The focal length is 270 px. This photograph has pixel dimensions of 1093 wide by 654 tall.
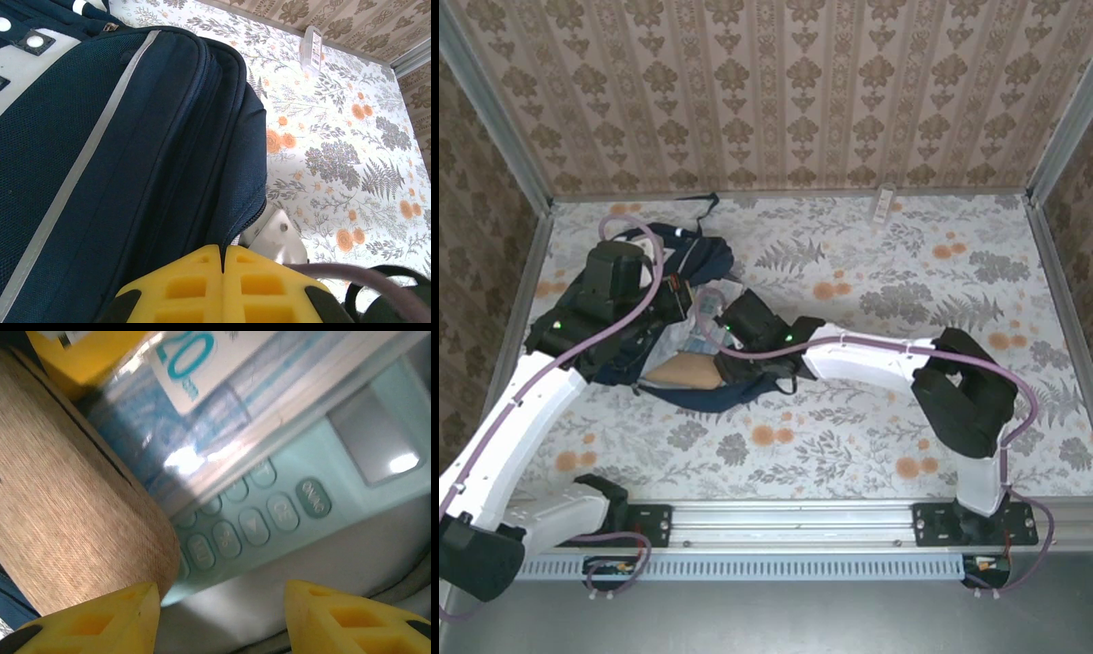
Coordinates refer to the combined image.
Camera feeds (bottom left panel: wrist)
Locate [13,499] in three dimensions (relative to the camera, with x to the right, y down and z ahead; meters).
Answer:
(-0.087, 0.003, 0.115)

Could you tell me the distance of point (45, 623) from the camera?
2.55 inches

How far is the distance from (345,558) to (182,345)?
0.137 metres

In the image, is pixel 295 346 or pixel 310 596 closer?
pixel 310 596

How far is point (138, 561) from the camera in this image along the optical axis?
0.349ft

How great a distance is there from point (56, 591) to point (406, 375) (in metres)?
0.166

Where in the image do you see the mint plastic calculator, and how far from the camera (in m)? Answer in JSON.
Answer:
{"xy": [271, 512], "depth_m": 0.121}

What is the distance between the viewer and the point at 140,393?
0.136 m

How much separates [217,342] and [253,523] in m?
0.082

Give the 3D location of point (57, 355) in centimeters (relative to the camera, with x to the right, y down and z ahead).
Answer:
(-8.0, -7.0, 13.5)

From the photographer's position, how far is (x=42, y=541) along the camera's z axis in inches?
4.46

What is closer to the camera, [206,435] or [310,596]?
[310,596]

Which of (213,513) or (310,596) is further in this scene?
(213,513)

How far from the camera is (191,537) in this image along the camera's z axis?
0.133 metres

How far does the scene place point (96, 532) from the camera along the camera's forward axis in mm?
108

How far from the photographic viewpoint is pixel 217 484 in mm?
122

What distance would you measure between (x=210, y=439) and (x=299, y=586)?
0.072m

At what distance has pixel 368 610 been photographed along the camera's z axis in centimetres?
6.8
